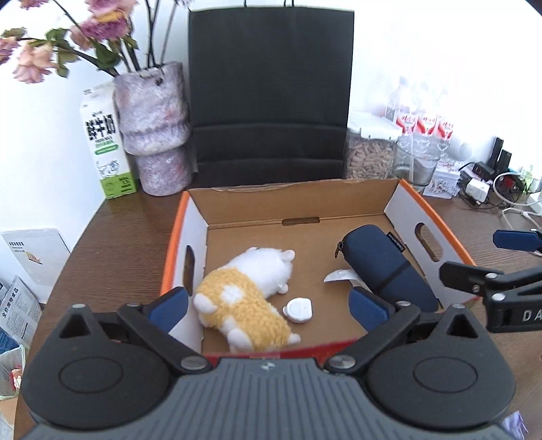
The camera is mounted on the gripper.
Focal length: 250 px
[INFO] the spot at (457, 310) depth from viewpoint (centimetres): 7.5
[INFO] the spot at (449, 149)-the spot at (91, 265) closer to camera: spot at (91, 265)
[INFO] the spot at (266, 181) camera distance (centimetres): 44.7
[INFO] deeper object, the spot at (285, 279) vs the spot at (271, 317): spot at (285, 279)
[INFO] the spot at (425, 153) camera depth (centimetres): 46.8
